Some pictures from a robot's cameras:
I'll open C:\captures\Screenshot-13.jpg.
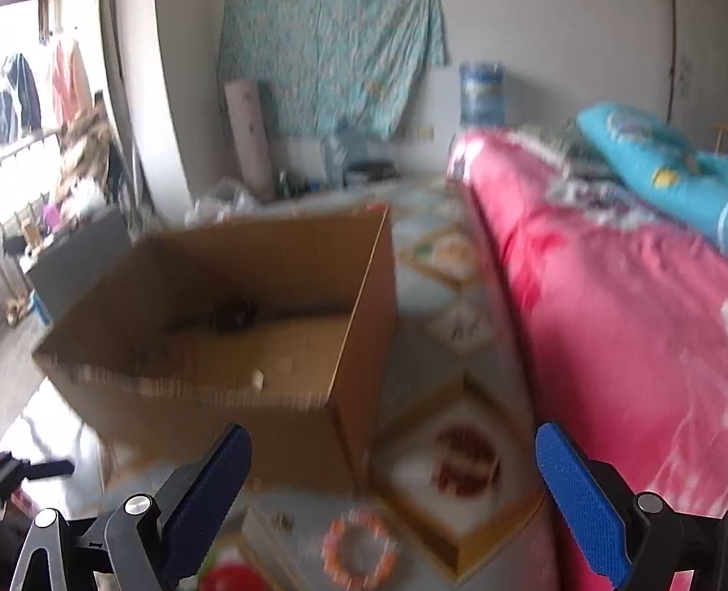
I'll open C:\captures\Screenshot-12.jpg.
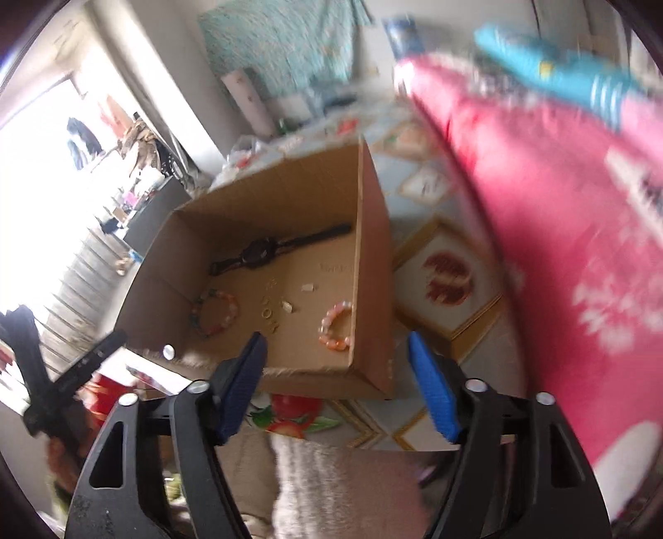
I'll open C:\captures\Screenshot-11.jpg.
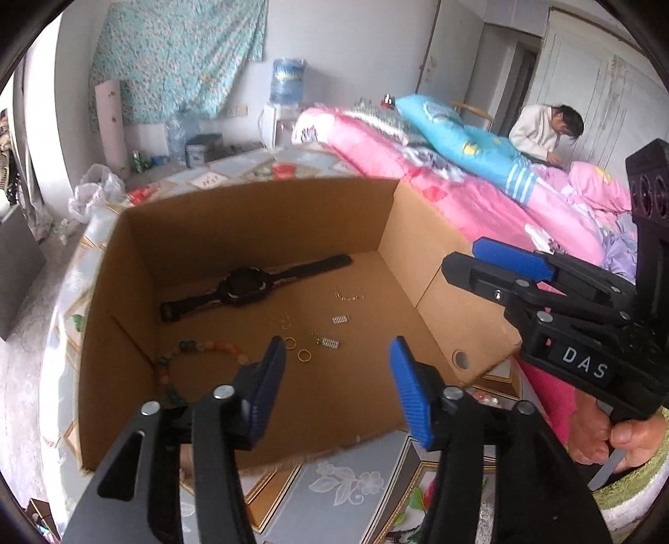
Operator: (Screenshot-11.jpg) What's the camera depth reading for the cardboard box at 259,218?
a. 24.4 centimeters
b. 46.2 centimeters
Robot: a.
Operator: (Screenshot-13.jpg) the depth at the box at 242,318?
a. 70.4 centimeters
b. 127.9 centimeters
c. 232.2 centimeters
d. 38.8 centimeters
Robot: d.
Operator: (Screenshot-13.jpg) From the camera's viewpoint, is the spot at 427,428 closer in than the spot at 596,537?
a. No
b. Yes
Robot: a.
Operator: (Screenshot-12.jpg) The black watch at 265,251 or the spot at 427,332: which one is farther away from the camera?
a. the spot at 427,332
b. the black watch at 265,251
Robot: b.
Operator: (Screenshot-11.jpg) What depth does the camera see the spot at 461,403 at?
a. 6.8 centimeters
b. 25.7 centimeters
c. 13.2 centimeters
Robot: a.
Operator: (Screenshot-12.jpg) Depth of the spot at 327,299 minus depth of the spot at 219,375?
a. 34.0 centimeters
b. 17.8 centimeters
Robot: b.
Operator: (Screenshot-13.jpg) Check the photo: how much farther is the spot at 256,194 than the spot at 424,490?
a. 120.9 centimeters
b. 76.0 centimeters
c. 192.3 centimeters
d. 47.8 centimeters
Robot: c.
